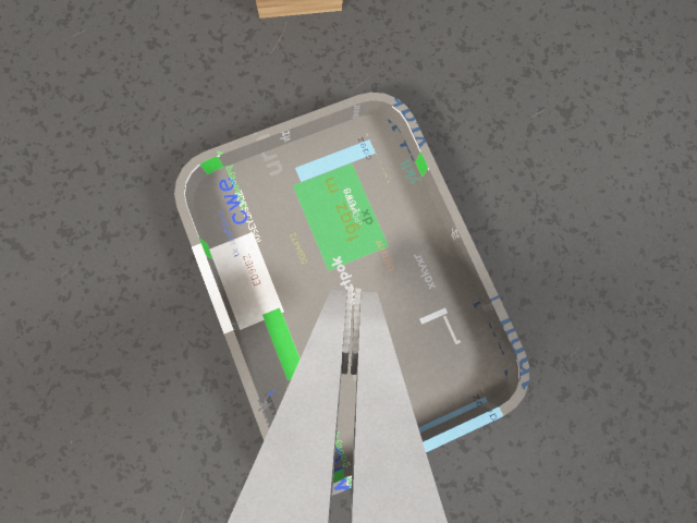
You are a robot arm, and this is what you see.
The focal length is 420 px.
Give me the depth of the spot at <386, 302>.
A: 177 mm B: 345 mm C: 90 mm
A
Say how far the spot at <255, 19> is from the tray at <355, 231>.
A: 197 mm B: 113 mm
B
How far are the spot at <386, 302> and the spot at <33, 257> from each other?
A: 23 mm B: 149 mm C: 80 mm D: 43 mm
B
How far does the tray at <355, 231> lie from the point of view of this shot?
A: 325 mm B: 582 mm C: 181 mm
C
